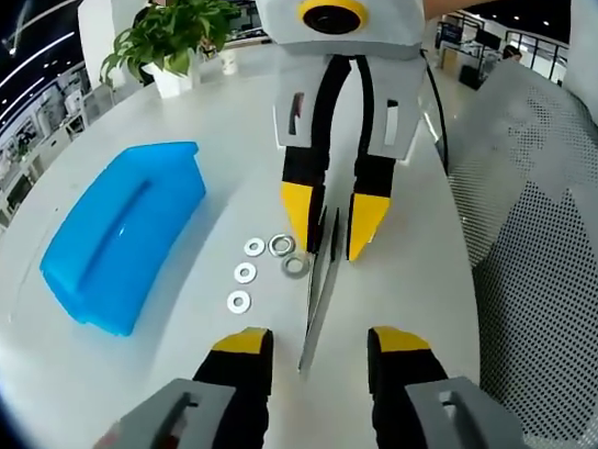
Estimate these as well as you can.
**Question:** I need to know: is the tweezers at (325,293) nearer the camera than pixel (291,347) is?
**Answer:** no

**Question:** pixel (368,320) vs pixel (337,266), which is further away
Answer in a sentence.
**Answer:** Pixel (337,266) is deeper.

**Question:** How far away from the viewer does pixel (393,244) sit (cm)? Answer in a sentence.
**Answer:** Pixel (393,244) sits about 15.8 centimeters away.

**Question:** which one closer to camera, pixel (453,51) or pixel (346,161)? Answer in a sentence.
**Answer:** Pixel (346,161) is nearer.

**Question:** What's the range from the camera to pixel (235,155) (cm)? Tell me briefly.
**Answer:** Looks like 25.2 centimeters.

